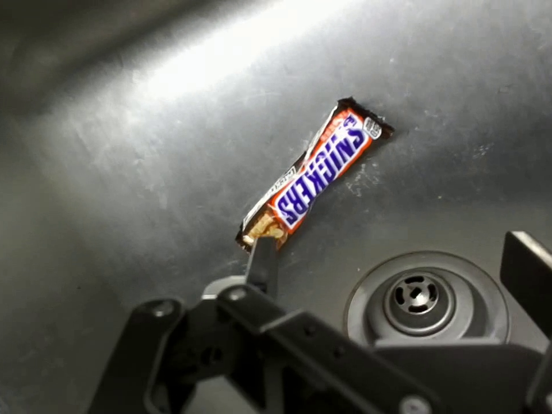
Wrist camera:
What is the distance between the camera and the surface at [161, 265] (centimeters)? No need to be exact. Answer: 30 cm
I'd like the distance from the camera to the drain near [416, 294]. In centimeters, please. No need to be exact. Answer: 31 cm
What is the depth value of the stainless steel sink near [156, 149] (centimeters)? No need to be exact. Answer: 28 cm
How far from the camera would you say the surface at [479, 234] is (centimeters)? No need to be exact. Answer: 27 cm
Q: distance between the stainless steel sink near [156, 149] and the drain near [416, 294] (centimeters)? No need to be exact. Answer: 21 cm
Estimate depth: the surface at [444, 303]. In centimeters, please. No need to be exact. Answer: 31 cm
